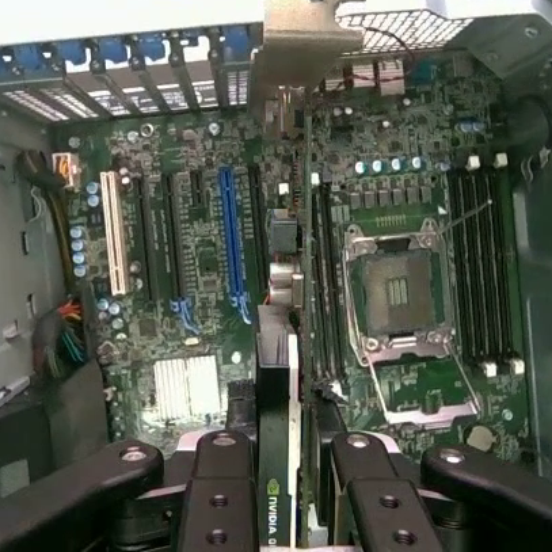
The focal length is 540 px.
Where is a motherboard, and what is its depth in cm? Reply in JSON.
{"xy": [385, 198], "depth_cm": 38.2}
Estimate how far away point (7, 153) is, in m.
0.310
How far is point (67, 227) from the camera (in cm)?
37.9
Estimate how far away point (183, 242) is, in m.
0.384
